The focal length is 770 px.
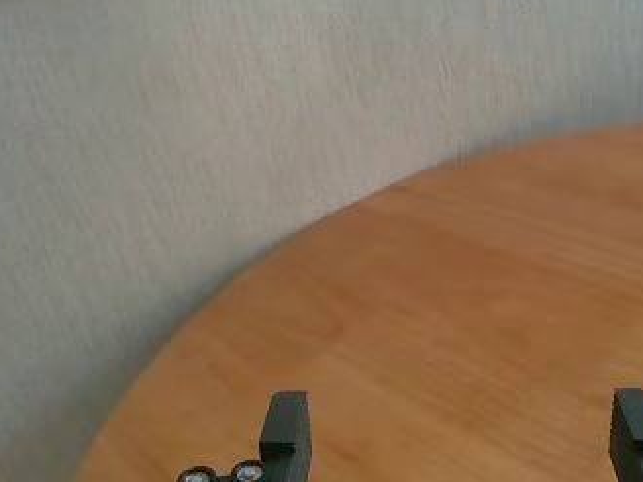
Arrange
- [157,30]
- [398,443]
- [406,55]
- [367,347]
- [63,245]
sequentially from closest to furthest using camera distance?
[398,443], [367,347], [157,30], [63,245], [406,55]

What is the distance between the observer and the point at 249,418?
0.41 m

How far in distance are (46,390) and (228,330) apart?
140mm

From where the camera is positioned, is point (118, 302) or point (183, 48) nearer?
point (183, 48)

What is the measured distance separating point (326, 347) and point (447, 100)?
0.764 ft

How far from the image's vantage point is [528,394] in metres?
0.37

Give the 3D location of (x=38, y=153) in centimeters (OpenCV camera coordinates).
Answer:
(-16.4, -5.1, 46.9)

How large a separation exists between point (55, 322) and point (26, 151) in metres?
0.12

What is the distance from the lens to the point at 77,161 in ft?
1.58

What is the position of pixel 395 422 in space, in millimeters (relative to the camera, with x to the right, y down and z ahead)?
(37, 90, 383)

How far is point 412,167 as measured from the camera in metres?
0.59

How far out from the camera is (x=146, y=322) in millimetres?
544

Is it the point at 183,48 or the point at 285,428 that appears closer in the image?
the point at 285,428

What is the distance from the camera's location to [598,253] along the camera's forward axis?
44.7 cm

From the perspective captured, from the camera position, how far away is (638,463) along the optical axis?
0.481 ft

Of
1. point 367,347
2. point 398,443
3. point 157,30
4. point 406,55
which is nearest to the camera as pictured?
point 398,443

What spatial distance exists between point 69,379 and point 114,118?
180 mm

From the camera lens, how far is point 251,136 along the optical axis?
521mm

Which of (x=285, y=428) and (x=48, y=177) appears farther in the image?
(x=48, y=177)

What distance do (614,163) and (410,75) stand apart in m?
0.16

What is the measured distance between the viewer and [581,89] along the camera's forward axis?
0.63 metres

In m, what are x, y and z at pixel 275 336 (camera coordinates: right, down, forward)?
(-0.026, 0.056, 0.465)

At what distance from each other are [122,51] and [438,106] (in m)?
0.23
